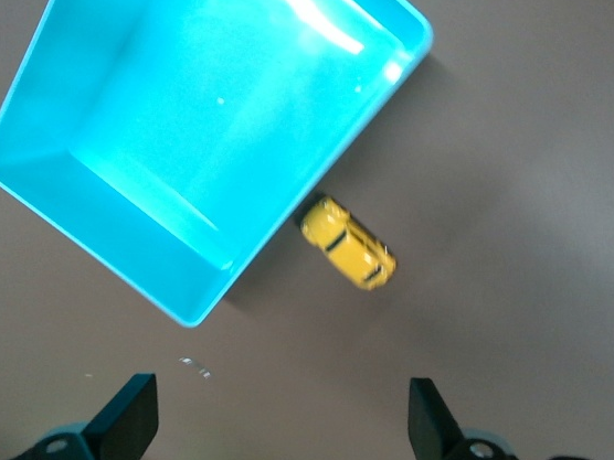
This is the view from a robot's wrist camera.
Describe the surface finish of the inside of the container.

It is smooth and shiny, with bright white reflections from the light.

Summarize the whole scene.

A bright blue plastic bin, partly out of view, sits on a plain grayish-brown surface with a small yellow toy car next to its edge. Two black gripper fingers reach in from the bottom of the view, and a few tiny pale specks are scattered about.

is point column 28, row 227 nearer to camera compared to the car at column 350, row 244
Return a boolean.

False

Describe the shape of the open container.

Rectangular with rounded corners

